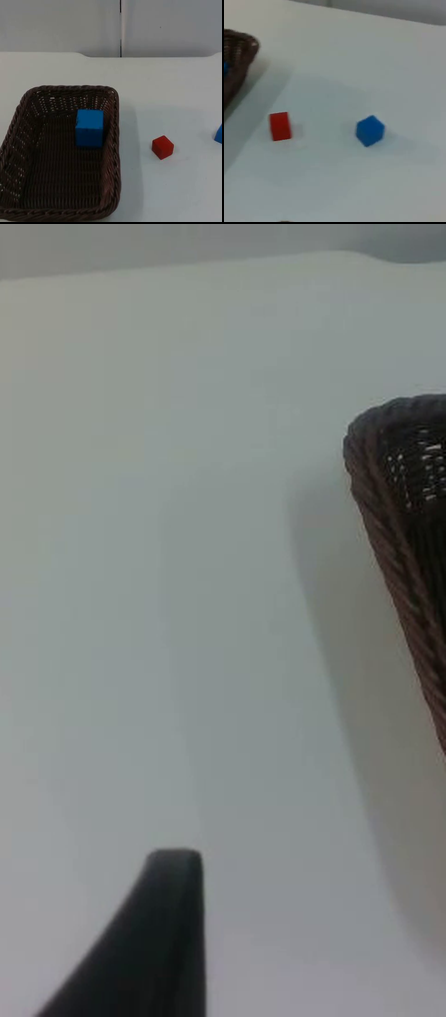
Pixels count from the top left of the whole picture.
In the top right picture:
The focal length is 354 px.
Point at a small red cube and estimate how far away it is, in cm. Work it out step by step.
Position in the image: (279, 126)
Edge pixels: (278, 112), (281, 140)
Size in pixels = √((281 − 278)² + (140 − 112)²) = 28 px
Real size ≈ 4.1 cm
Depth = focal length × real size ÷ size in pixels = 354 × 4.1 ÷ 28 = 51.8 cm
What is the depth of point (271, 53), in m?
0.666
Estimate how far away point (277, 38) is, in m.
0.697
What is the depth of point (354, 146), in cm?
50.9
